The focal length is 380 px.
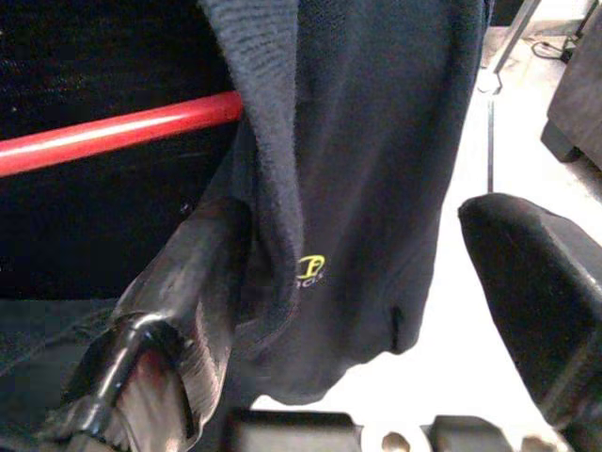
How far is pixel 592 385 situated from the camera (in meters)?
0.059

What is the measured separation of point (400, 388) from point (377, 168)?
0.681 meters

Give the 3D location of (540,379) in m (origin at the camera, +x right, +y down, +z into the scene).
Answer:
(0.044, 0.030, 0.069)

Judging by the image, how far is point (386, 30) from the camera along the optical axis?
103mm

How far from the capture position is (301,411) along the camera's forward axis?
5.8 cm

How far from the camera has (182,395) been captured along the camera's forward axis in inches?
2.42

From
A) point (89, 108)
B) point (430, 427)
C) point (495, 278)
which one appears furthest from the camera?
point (89, 108)

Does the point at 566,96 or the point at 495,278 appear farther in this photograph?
the point at 566,96

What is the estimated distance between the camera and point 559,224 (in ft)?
0.234

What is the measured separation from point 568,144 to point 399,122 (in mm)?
1157

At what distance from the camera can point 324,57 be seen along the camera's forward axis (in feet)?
0.316

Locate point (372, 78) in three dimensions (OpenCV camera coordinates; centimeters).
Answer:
(2.1, -4.1, 11.1)

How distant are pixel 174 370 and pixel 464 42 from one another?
4.65 inches

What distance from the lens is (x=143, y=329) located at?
0.055 meters

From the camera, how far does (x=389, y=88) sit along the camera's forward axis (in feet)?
0.382

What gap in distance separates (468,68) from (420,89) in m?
0.017

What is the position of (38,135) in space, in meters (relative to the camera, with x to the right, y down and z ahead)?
(-0.069, -0.022, 0.099)

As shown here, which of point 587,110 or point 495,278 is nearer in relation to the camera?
point 495,278

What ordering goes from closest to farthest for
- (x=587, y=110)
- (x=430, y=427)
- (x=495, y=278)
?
(x=430, y=427)
(x=495, y=278)
(x=587, y=110)

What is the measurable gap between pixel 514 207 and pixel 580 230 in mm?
14

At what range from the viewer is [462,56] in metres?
0.118

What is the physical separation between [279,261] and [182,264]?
0.088 ft

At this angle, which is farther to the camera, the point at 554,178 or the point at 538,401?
the point at 554,178
